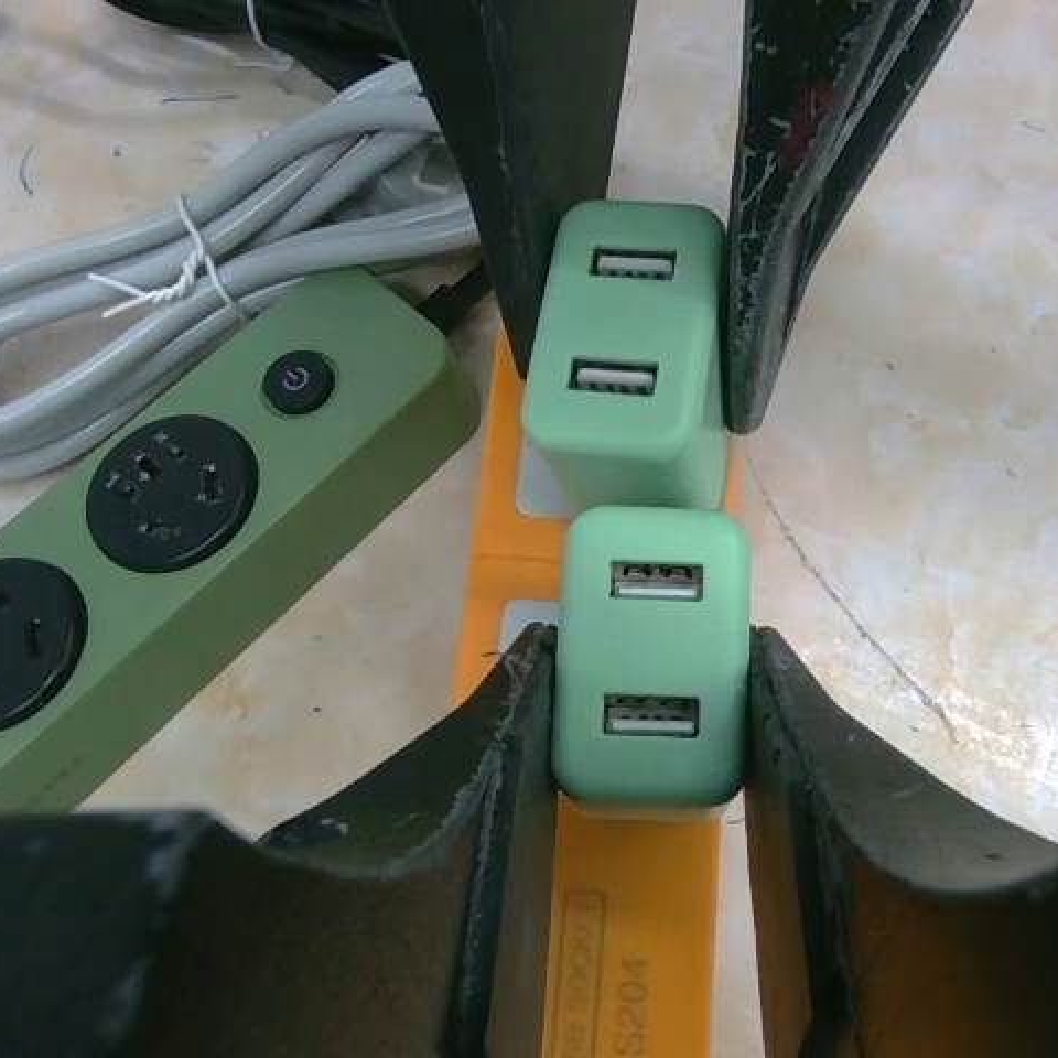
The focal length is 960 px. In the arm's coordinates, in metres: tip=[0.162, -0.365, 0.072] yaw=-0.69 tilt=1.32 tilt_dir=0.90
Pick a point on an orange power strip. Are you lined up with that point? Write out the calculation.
Orange power strip: at (640, 926)
Where the gripper would land, going straight down: (654, 652)
Error right in the picture: about -0.004 m
Error up in the picture: about -0.038 m
Picture right, in the arm's axes = (cos(yaw), sin(yaw)) = (cos(-0.69), sin(-0.69)) = (0.771, -0.637)
Picture up, in the arm's axes = (-sin(yaw), cos(yaw)) = (0.637, 0.771)
Move = error right * picture right + error up * picture up = -0.004 * (0.771, -0.637) + (-0.038) * (0.637, 0.771) = (-0.027, -0.027) m
New position = tip + move = (0.162, -0.365) + (-0.027, -0.027) = (0.135, -0.392) m
Length of the move = sqrt((-0.027)^2 + (-0.027)^2) = 0.038 m
Lined up (within 0.02 m)? 0.038 >= 0.02, so no
